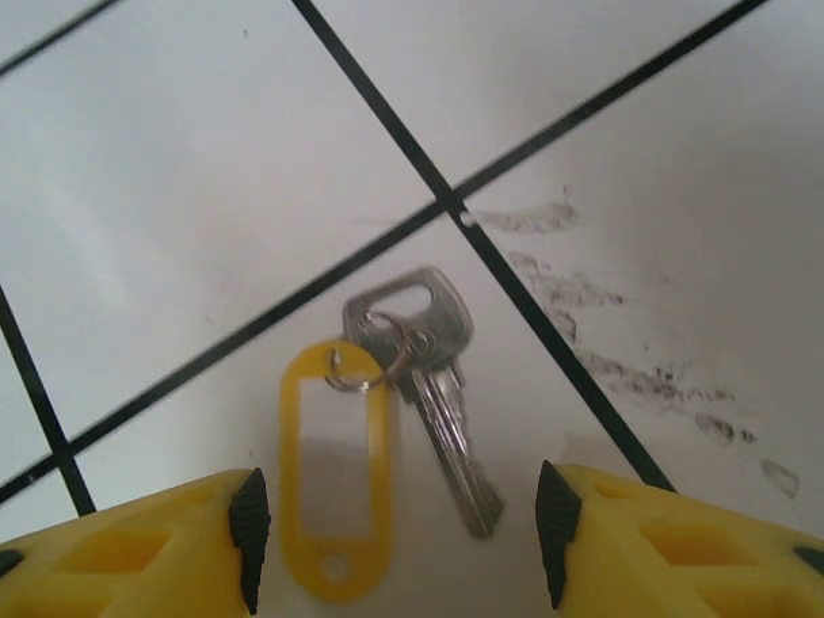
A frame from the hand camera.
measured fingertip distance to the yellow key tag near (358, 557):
2.0 cm
